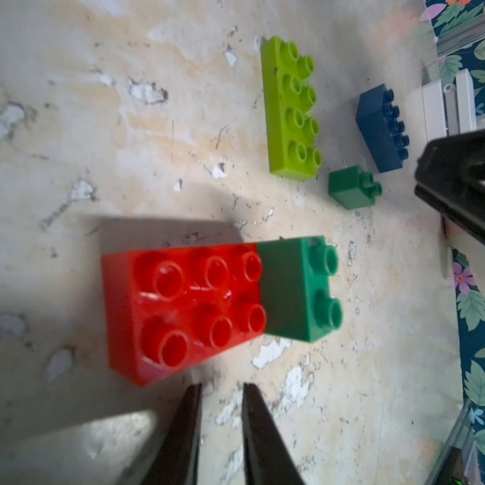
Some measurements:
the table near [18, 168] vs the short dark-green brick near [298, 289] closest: the table
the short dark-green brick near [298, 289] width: 2.5 centimetres
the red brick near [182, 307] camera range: 7.5 centimetres
